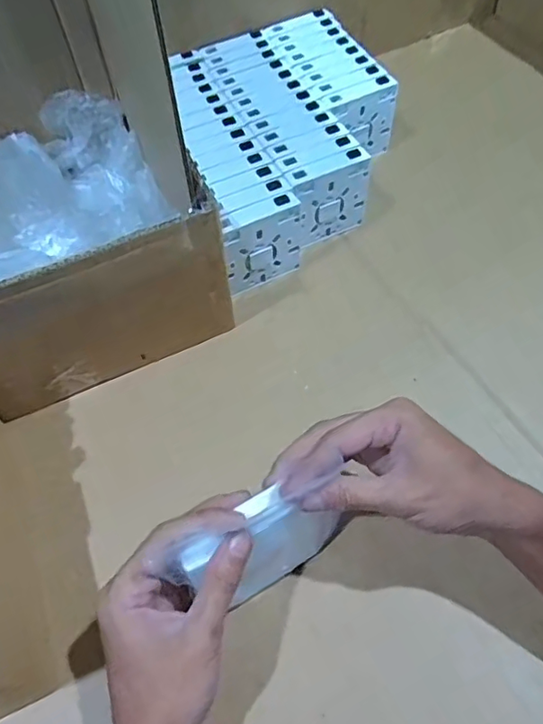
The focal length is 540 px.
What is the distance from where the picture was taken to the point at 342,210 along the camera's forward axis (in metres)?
0.557

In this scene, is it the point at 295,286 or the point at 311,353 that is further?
the point at 295,286

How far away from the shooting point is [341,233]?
0.578 metres

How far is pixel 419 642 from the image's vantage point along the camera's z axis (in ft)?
1.201

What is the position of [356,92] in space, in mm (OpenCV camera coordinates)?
(89, -281, 567)

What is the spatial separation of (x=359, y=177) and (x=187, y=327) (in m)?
0.224

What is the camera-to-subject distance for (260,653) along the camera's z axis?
1.246 feet

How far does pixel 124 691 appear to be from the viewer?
285 millimetres

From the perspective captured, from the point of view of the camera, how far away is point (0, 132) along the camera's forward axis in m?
0.568

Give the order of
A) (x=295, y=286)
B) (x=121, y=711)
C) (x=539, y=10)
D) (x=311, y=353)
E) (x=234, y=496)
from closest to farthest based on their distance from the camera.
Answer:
(x=121, y=711)
(x=234, y=496)
(x=311, y=353)
(x=295, y=286)
(x=539, y=10)

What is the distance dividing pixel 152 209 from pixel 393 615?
0.392 metres

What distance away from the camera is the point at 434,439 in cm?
32.4

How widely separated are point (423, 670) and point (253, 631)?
0.382 ft

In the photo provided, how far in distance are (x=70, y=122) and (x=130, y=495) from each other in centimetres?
40.8

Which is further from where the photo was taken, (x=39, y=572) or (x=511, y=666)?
(x=39, y=572)

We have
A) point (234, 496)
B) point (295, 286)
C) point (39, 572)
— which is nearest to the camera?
point (234, 496)

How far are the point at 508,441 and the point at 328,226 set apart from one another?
0.891 ft

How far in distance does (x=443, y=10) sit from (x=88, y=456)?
30.15 inches

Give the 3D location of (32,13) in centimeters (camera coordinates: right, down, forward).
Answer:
(-22.6, -33.0, 51.3)

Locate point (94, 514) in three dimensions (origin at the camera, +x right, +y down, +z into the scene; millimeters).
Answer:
(-139, 120, 426)

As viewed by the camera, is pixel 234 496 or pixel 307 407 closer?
pixel 234 496

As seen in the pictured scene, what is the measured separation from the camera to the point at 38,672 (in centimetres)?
36.1

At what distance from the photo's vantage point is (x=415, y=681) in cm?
35.7
